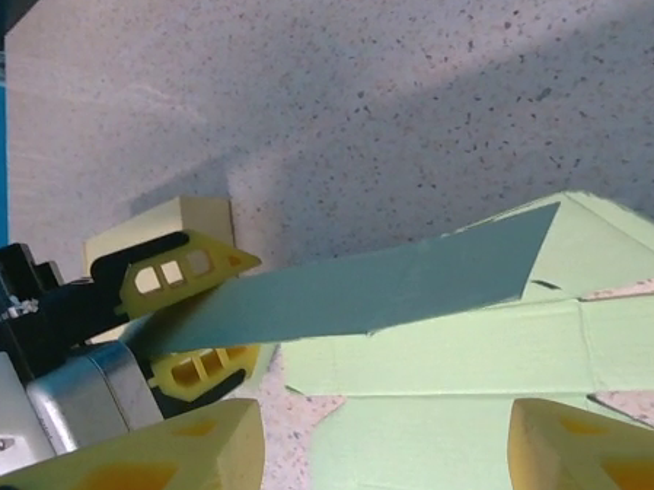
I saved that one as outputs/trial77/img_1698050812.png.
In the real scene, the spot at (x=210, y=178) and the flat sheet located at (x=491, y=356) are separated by 249 mm, point to point.
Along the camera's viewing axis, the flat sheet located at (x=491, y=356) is 259 mm out.
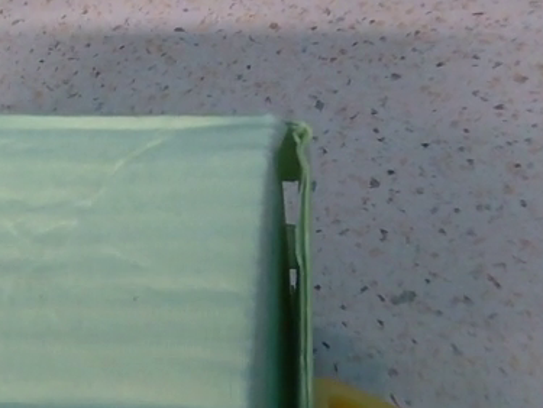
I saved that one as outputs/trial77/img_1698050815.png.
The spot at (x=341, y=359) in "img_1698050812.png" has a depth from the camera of 328 mm.
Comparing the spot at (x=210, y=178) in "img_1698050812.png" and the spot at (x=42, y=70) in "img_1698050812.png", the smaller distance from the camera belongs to the spot at (x=210, y=178) in "img_1698050812.png".
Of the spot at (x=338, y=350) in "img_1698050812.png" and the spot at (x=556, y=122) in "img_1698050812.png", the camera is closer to the spot at (x=556, y=122) in "img_1698050812.png".
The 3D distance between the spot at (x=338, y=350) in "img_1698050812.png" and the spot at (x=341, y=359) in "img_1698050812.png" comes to 5 mm.
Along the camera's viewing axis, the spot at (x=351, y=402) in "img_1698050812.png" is 323 mm out.
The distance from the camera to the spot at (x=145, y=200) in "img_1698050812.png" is 492 mm.
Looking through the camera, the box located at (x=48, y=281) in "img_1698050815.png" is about 69 mm away.
